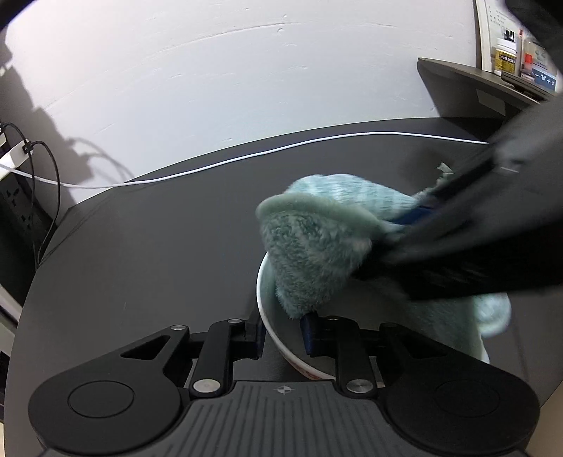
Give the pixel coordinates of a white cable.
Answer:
(316,140)

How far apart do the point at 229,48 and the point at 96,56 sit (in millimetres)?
221

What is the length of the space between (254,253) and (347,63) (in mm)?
347

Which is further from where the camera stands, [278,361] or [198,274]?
[198,274]

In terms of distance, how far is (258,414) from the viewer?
0.05 metres

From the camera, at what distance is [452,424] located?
0.124ft

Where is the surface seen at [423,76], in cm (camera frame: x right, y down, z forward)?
(25.5, -31.1, 36.6)

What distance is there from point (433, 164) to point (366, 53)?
21.6cm

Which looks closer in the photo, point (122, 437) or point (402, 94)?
point (122, 437)

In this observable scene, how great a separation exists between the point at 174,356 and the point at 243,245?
179mm

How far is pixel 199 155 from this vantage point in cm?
43.0

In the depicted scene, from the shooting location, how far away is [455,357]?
64mm

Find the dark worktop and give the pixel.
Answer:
(140, 253)

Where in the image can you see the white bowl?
(269, 316)

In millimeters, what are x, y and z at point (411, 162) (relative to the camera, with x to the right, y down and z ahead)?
(172, -111, 323)

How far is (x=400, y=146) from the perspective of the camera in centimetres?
36.0

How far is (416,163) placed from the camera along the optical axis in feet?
1.04

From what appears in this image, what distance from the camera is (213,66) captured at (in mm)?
324

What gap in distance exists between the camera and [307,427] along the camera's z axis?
44 mm

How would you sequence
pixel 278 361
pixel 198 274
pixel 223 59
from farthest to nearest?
pixel 223 59 → pixel 198 274 → pixel 278 361
